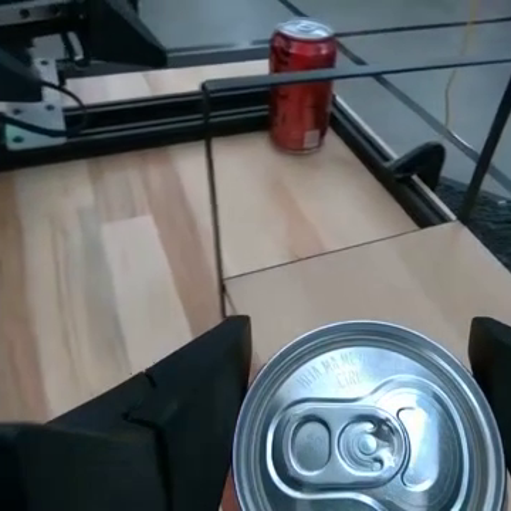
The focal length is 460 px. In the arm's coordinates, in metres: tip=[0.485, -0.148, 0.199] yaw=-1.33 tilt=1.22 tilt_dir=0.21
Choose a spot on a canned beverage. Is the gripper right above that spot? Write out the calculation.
Canned beverage: at (368, 435)
Going straight down, the gripper lands at: (363, 335)
Offset right in the picture ~ -0.001 m
Offset up in the picture ~ -0.024 m
Picture right, in the arm's axes = (cos(yaw), sin(yaw)) = (cos(-1.33), sin(-1.33)) = (0.238, -0.971)
Picture up, in the arm's axes = (-sin(yaw), cos(yaw)) = (0.971, 0.238)
Move = offset right * picture right + offset up * picture up = -0.001 * (0.238, -0.971) + (-0.024) * (0.971, 0.238) = (-0.024, -0.005) m
Target = tip + move = (0.485, -0.148) + (-0.024, -0.005) = (0.461, -0.153) m
Length of the move = sqrt((-0.024)**2 + (-0.005)**2) = 0.025 m
Lined up (within 0.02 m)? 0.025 >= 0.02, so no
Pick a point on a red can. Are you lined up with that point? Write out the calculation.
Red can: at (303, 43)
Going straight down, the gripper lands at: (363, 335)
Offset right in the picture ~ -0.021 m
Offset up in the picture ~ 0.378 m
Picture right, in the arm's axes = (cos(yaw), sin(yaw)) = (cos(-1.33), sin(-1.33)) = (0.238, -0.971)
Picture up, in the arm's axes = (-sin(yaw), cos(yaw)) = (0.971, 0.238)
Move = offset right * picture right + offset up * picture up = -0.021 * (0.238, -0.971) + 0.378 * (0.971, 0.238) = (0.362, 0.110) m
Target = tip + move = (0.485, -0.148) + (0.362, 0.110) = (0.847, -0.038) m
Length of the move = sqrt(0.362**2 + 0.110**2) = 0.378 m
Lined up (within 0.02 m)? 0.378 >= 0.02, so no
